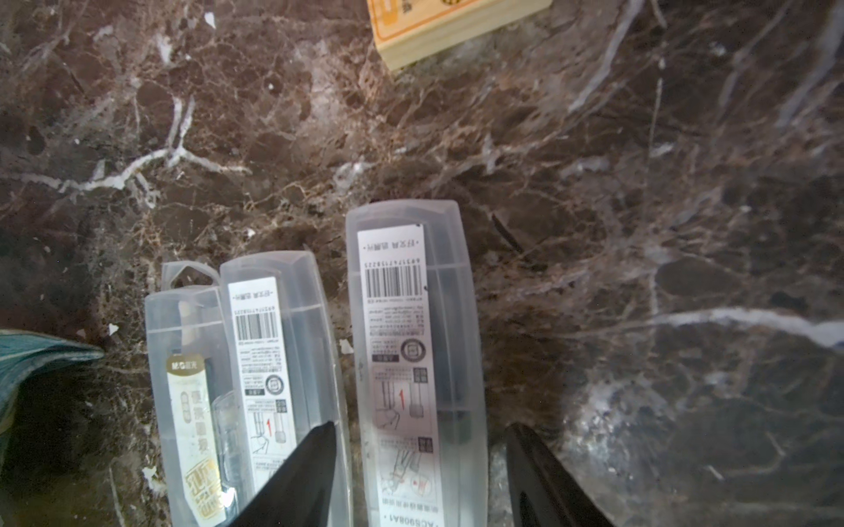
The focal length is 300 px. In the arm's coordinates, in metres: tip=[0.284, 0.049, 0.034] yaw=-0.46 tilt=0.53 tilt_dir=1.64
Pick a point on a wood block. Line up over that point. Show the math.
Wood block: pixel (456, 23)
Going straight down, the gripper lands at: (425, 428)
Offset right in the picture ≈ 0.009 m
Offset up in the picture ≈ 0.129 m
Picture right, in the arm's axes = (cos(yaw), sin(yaw)) = (cos(-0.46), sin(-0.46)) = (0.896, -0.444)
Picture up, in the arm's axes = (-sin(yaw), cos(yaw)) = (0.444, 0.896)
Move = offset right × picture right + offset up × picture up = 0.009 × (0.896, -0.444) + 0.129 × (0.444, 0.896) = (0.065, 0.112) m
New position = tip + move = (0.284, 0.049) + (0.065, 0.112) = (0.349, 0.161) m
Length of the move = √(0.065² + 0.112²) = 0.129 m
Lined up before the move (within 0.02 m)? 0.129 ≥ 0.02, so no
